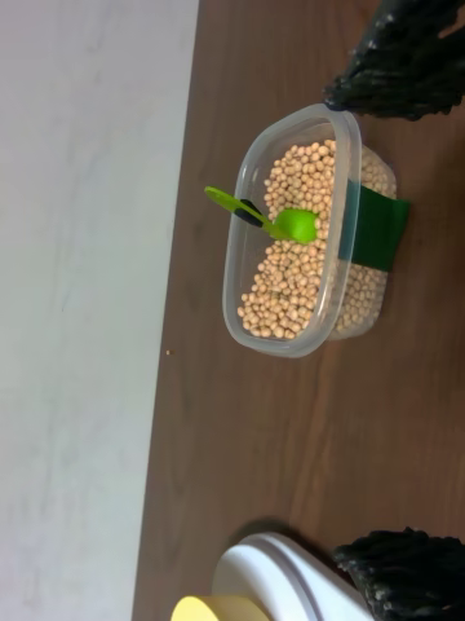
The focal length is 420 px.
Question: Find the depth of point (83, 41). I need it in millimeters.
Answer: 541

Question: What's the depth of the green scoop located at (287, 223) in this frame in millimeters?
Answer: 299

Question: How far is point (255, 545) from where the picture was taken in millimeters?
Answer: 325

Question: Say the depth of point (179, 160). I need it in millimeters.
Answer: 613

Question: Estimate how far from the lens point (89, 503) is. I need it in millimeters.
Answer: 558

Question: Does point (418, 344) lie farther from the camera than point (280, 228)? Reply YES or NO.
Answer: NO

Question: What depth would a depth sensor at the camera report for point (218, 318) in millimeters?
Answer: 479

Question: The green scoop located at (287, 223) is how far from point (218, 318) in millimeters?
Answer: 201

